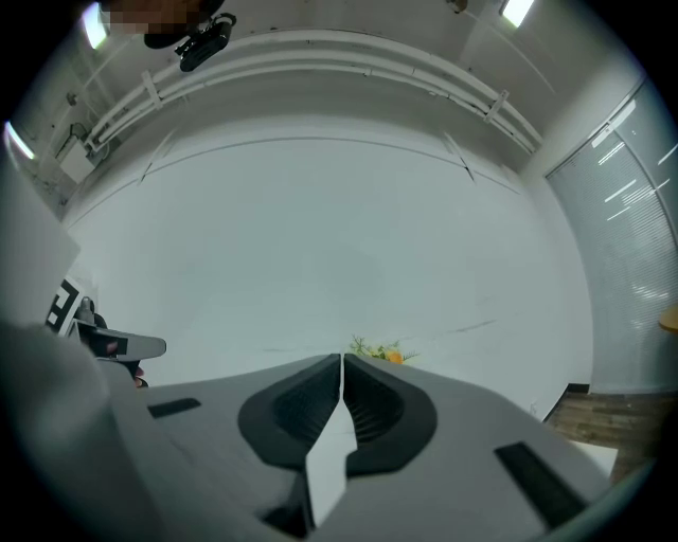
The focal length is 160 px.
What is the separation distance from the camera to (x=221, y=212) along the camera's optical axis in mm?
592

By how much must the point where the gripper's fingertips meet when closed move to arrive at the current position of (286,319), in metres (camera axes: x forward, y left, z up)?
(0.393, 0.168, -0.100)

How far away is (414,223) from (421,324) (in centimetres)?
43.0

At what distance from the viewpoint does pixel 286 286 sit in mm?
531

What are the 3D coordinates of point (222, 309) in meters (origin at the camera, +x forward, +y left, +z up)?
(0.483, 0.412, -0.130)

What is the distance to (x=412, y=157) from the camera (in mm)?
830

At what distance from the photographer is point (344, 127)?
2.851 feet

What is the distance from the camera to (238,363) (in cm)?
43.8

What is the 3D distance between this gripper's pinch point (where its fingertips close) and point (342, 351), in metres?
0.429

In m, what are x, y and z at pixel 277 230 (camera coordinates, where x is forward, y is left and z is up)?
(0.590, 0.246, 0.166)

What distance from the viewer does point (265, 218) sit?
0.600 m

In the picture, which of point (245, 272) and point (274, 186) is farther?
point (274, 186)

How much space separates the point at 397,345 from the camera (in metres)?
0.503

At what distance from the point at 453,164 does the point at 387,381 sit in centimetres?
142.3

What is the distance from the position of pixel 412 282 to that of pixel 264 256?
56.3 cm

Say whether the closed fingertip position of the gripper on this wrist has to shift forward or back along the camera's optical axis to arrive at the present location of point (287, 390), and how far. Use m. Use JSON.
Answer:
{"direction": "back", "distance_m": 0.048}

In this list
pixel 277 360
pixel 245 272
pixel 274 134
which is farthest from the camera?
pixel 274 134

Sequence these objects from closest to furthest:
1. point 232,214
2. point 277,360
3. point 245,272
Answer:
point 277,360 → point 245,272 → point 232,214

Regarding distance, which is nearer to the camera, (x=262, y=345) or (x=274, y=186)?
(x=262, y=345)

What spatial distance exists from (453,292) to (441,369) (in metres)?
0.312

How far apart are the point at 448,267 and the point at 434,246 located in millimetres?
110

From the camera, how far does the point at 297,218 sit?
0.613 meters

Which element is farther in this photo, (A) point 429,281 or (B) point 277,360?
(A) point 429,281

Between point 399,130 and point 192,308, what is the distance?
166.7 centimetres

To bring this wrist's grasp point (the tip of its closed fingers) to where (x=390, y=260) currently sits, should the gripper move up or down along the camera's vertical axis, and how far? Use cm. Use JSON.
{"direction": "up", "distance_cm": 9.8}

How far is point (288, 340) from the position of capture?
18.92 inches

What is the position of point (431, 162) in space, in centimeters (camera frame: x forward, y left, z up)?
(84.3, -60.2, 72.5)
